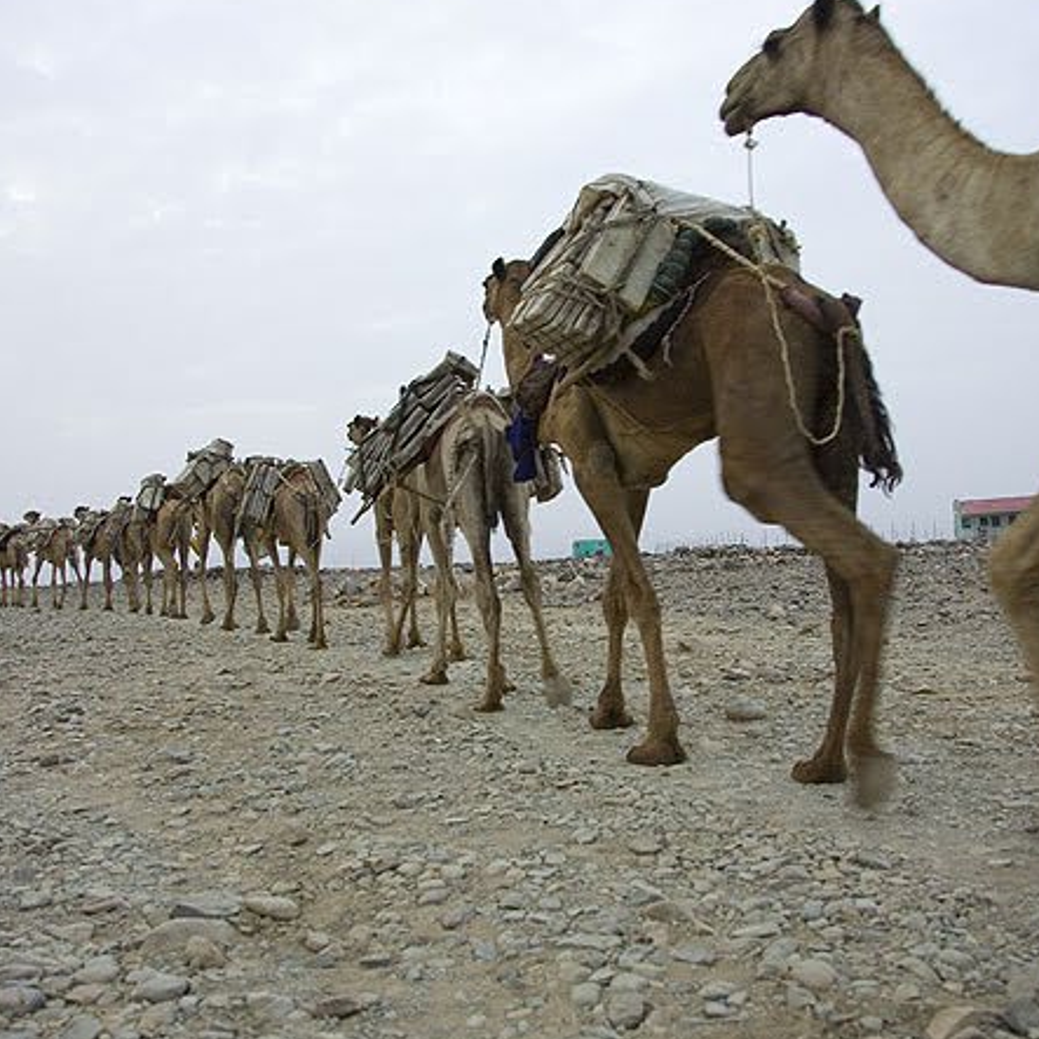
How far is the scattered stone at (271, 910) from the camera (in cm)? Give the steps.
Endpoints: (241, 904), (300, 911)
True span ≈ 23.4 cm
Apparent span = √((300 − 241)² + (911 − 904)²) = 59 px
Focal length ≈ 940 px
Distance from the camera = focal length × true span / apparent span = 940 × 23.4 / 59 = 372.8 cm
